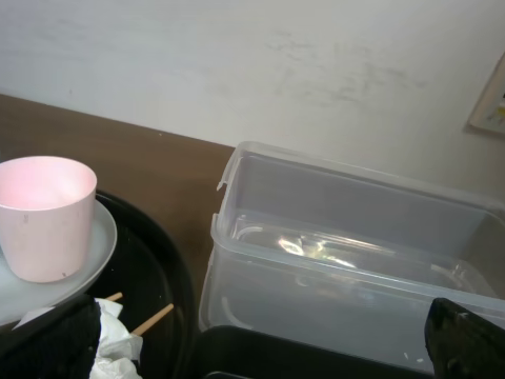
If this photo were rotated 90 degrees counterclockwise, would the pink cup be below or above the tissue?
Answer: below
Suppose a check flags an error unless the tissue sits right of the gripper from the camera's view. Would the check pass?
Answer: no
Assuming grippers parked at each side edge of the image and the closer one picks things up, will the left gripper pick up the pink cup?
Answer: yes
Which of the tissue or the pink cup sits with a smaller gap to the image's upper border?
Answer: the pink cup
